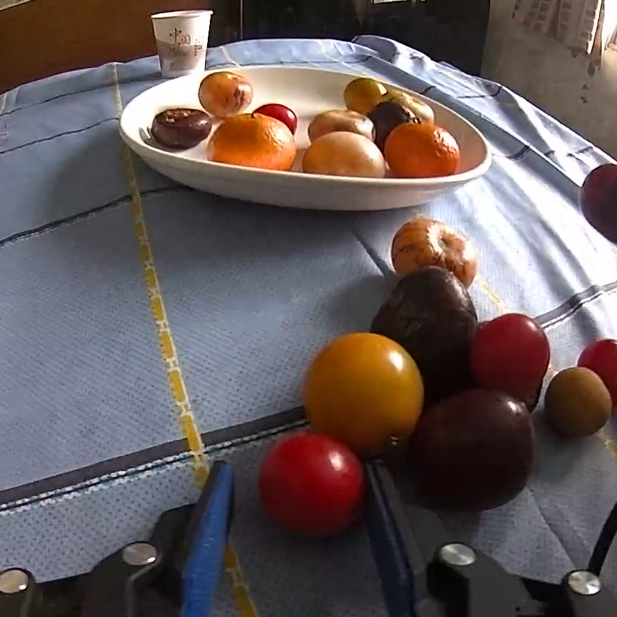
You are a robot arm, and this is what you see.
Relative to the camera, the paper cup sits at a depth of 36.4 cm.
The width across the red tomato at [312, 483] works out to 2.8 cm.
